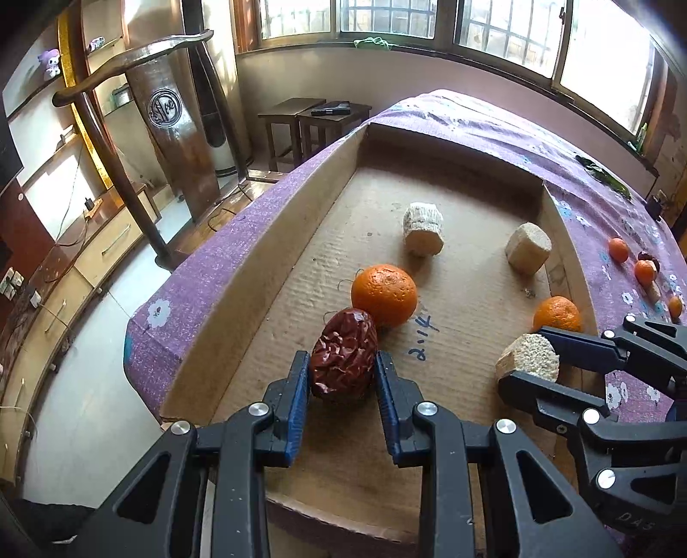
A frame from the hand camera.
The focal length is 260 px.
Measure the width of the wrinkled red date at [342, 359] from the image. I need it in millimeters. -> I'd estimate 27 mm.
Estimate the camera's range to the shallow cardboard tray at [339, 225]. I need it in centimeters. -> Approximately 19.3 cm.
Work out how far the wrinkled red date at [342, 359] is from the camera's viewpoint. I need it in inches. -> 4.2 in or so.
